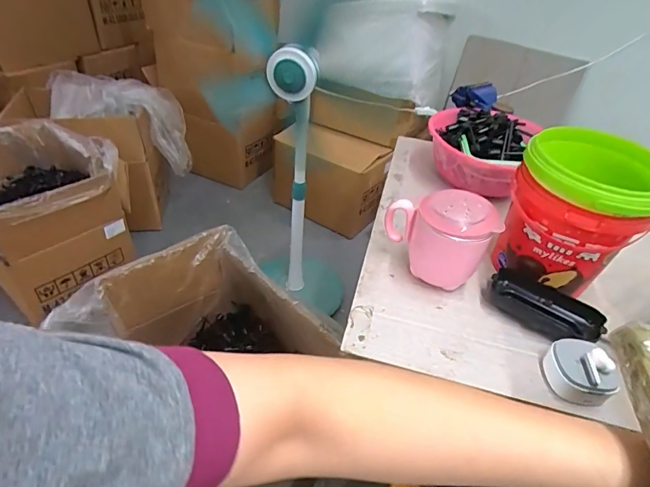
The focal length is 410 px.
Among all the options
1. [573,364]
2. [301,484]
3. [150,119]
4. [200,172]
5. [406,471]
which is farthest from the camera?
[200,172]

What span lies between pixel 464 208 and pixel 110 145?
3.509 ft

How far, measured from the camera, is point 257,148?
1.77 meters

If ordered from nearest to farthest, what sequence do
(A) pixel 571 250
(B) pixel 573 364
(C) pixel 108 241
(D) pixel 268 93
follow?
1. (B) pixel 573 364
2. (A) pixel 571 250
3. (D) pixel 268 93
4. (C) pixel 108 241

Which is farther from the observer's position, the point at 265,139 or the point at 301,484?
the point at 265,139

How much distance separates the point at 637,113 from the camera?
4.761 feet

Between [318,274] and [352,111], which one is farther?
[318,274]

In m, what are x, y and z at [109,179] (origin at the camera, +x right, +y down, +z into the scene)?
(-0.568, -0.169, 1.079)

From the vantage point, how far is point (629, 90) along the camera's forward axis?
55.99 inches

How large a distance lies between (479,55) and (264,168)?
997mm

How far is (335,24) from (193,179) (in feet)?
2.94

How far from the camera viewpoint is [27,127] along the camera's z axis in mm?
1248

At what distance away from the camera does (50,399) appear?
150 millimetres

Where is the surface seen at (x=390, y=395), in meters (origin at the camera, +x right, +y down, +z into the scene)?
(0.038, 0.087, 0.235)

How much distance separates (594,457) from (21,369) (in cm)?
28.0

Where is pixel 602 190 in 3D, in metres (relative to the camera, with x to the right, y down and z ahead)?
(0.250, -0.048, 0.370)

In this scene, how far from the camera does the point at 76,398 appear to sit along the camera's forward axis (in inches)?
6.24

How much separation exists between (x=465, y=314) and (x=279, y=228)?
52.14 inches

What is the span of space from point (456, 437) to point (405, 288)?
9.53 inches

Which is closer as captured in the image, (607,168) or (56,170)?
(607,168)

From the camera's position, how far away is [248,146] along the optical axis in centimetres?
172.5

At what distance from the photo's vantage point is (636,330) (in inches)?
10.17

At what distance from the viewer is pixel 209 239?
91.0 centimetres
